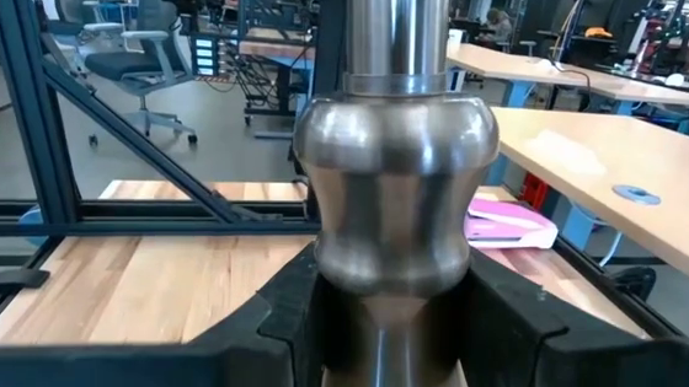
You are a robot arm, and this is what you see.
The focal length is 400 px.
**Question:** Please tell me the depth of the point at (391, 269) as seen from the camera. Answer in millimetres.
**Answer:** about 76 millimetres

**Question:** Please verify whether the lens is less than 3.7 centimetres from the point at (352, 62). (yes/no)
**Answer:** no

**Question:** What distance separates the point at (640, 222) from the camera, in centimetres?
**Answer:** about 59.3 centimetres

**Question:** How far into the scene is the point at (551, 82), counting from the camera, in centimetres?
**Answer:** about 203.8 centimetres

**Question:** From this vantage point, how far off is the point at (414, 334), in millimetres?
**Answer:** about 80 millimetres

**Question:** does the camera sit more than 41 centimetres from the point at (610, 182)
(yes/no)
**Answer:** yes

